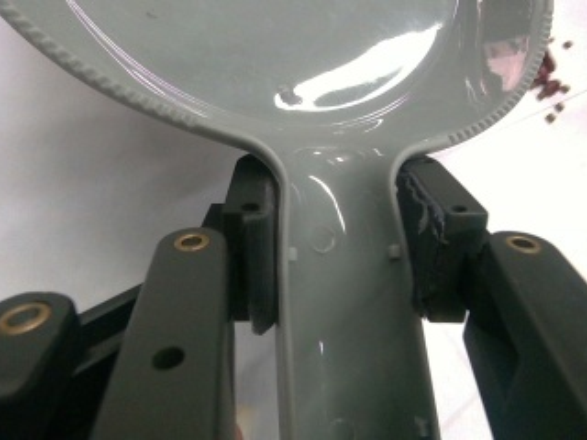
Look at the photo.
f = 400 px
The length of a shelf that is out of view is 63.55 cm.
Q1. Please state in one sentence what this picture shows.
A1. The picture shows a glossy grey scoop-like plastic object with a ridged rim, its handle positioned between two dark jaws above a pale surface.

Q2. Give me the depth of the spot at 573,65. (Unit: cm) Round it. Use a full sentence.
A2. The z-distance from the camera to the spot at 573,65 is 28 centimeters.

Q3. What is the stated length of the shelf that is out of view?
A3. 63.55 cm

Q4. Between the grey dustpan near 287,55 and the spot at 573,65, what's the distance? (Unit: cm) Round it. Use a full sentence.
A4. The grey dustpan near 287,55 and the spot at 573,65 sit about 27 centimeters from each other.

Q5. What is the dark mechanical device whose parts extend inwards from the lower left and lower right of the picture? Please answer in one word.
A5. Gripper

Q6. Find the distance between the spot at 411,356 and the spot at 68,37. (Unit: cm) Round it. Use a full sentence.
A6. In the real scene, the spot at 411,356 and the spot at 68,37 are separated by 10 centimeters, point to point.

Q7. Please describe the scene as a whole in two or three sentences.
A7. A shiny grey plastic object with a wide, ridged-edged pan and a long handle occupies the centre of the view, with dark mechanical jaws on either side of the handle. Beneath it is a whitish surface, and some small reddish-brown pieces are scattered near the upper right corner.

